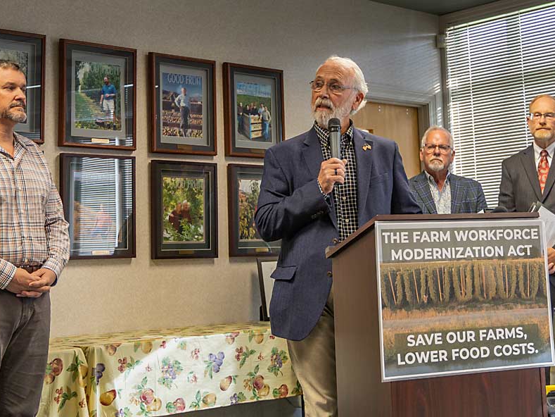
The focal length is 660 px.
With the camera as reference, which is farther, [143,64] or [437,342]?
[143,64]

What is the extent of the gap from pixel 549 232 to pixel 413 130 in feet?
6.20

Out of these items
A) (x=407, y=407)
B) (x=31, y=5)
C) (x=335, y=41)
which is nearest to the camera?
(x=407, y=407)

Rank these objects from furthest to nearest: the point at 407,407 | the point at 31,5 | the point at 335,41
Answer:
1. the point at 335,41
2. the point at 31,5
3. the point at 407,407

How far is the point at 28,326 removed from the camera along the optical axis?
2.30 metres

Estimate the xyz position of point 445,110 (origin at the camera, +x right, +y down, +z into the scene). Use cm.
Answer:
(124, -72, 494)

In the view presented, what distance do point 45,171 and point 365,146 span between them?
4.02 feet

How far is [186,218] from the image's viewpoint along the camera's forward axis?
3675 millimetres

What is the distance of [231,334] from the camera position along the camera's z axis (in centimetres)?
329

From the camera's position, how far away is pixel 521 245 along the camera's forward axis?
1.42m

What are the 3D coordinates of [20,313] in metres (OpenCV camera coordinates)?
(-0.88, 0.36, 2.25)

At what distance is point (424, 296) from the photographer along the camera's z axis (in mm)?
1353

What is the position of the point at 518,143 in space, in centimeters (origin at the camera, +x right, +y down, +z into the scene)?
(165, -45, 459)

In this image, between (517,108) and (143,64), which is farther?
(517,108)

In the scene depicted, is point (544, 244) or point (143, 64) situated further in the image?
point (143, 64)

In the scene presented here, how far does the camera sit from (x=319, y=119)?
215 centimetres

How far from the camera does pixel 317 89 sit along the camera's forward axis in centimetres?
217

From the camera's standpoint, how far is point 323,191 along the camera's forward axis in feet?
6.09

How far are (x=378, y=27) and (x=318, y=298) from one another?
3.17m

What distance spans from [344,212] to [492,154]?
2.98 metres

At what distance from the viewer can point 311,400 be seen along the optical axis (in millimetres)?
1951

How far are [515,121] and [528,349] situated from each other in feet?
11.6

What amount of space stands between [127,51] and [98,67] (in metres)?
0.19
